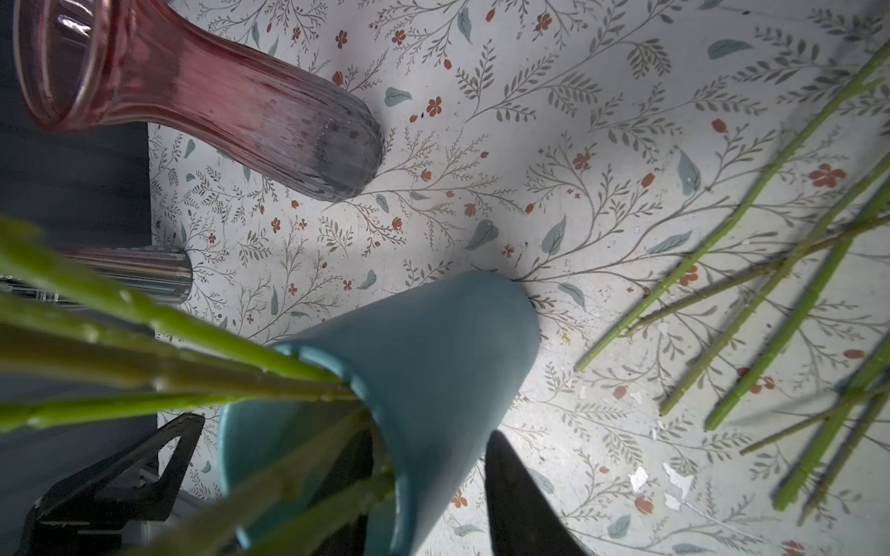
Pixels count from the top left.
1. Would moving the gripper 20cm in its pointing direction leave it still before the thick green stem at 613,332? (Y/N)
N
2. how much left or right till im lined up with the thick green stem at 613,332
13.6cm right
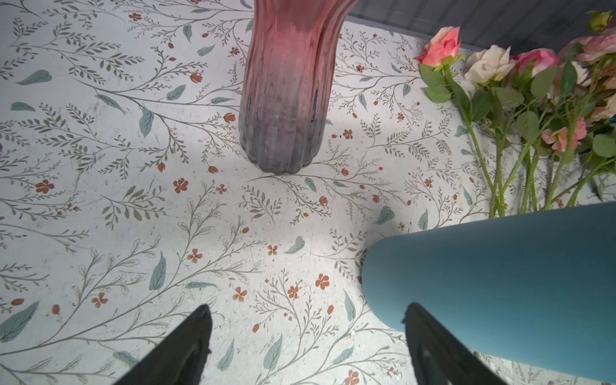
3. Would moving the gripper 5.2cm in its pointing direction leave it still before the vase at 296,29? (Y/N)
Y
4. how much left or right till im lined up with the vase at 296,29
0.7cm left
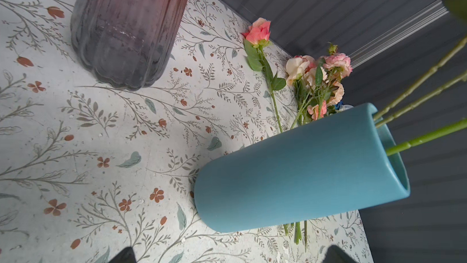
5. Would moving the gripper 7cm in its pointing direction leave it still before the blue vase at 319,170? (Y/N)
N
6. how much left or right till im lined up with the blue vase
6.7cm right
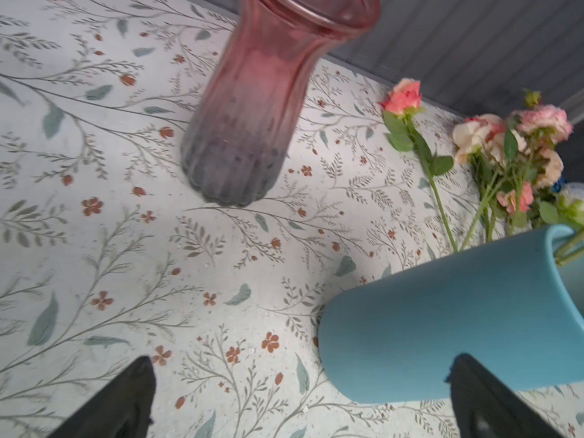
7. Would moving the gripper 2cm in its pointing direction leave it still before the vase at 544,321? (Y/N)
Y
8. how much left or right till im lined up with the vase at 544,321
11.3cm right
